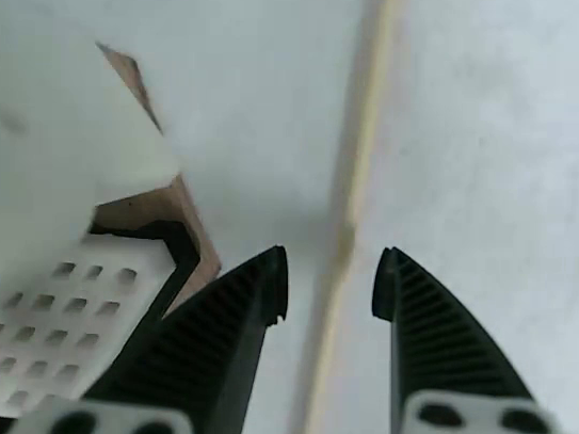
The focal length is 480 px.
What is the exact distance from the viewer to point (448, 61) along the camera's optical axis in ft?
0.50

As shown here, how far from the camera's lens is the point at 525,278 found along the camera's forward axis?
156mm

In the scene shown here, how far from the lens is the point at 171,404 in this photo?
0.282 ft

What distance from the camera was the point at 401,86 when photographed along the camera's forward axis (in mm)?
154

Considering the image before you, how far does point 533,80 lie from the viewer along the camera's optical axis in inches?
5.86

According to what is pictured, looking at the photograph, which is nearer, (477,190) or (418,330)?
(418,330)

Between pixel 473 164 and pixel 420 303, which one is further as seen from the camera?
pixel 473 164

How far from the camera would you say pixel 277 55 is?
0.16 meters

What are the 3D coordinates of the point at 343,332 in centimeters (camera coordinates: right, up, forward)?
(1.9, -4.0, 16.8)

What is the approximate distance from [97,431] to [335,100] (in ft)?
0.39

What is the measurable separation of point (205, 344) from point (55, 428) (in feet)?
0.10

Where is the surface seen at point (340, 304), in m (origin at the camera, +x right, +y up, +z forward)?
(0.018, -0.030, 0.167)

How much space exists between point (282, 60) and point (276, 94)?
0.037ft

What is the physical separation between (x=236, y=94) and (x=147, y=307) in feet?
0.24

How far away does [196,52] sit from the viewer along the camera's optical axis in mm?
163

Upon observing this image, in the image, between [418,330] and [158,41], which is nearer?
[418,330]

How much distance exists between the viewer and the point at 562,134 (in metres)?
0.15

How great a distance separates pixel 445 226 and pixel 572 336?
5.6cm

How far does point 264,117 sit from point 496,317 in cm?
10.3

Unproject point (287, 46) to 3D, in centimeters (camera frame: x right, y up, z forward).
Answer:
(-0.1, 5.7, 15.9)

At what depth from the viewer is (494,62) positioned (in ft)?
0.49
